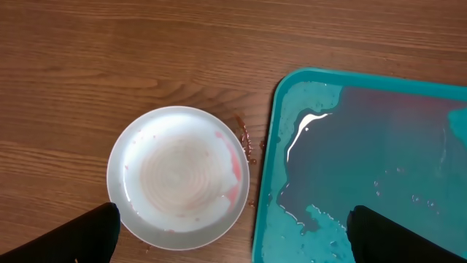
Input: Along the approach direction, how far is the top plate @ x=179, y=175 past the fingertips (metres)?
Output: 0.194 m
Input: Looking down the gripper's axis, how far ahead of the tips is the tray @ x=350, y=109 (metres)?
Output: 0.237 m
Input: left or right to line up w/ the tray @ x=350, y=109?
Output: Right
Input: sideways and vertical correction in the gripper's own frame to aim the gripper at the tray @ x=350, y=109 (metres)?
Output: Right: 0.160 m; down: 0.044 m
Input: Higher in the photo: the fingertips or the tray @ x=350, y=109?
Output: The tray @ x=350, y=109
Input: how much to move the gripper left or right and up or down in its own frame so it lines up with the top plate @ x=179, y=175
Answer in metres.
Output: Left: 0.076 m; down: 0.124 m
